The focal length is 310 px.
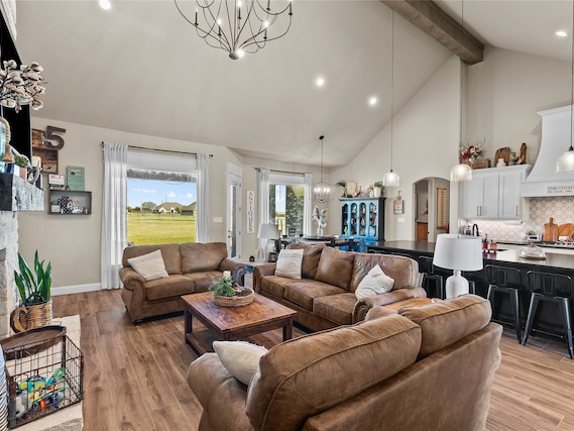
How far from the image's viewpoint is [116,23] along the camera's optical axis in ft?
13.1

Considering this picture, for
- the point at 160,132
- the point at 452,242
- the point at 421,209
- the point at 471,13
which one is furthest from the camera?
the point at 421,209

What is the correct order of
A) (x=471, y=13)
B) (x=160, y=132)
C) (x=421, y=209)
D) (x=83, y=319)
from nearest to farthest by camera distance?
(x=83, y=319)
(x=471, y=13)
(x=160, y=132)
(x=421, y=209)

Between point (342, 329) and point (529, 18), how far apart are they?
207 inches

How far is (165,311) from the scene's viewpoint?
406 cm

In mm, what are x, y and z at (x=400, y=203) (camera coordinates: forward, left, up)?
(7311, -2698, 286)

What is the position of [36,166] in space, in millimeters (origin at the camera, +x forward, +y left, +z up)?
(2582, 2054, 406)

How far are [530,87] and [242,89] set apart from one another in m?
5.27

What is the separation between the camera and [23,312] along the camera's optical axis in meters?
2.58

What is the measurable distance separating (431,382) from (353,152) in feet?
25.0

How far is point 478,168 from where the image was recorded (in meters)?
6.09

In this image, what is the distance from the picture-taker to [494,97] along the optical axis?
615 cm

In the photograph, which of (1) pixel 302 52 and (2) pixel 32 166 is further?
(1) pixel 302 52

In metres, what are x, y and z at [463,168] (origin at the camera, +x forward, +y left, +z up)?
(4.37, -2.50, 0.67)

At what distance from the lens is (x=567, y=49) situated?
468 cm

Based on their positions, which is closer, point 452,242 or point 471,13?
point 452,242

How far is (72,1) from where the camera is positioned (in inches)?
142

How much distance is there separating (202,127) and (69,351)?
4.46m

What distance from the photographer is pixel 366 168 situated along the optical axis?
8.29 meters

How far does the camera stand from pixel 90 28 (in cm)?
395

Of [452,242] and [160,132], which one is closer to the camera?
[452,242]

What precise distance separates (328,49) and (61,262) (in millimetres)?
5677

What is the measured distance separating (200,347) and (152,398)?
0.71 meters
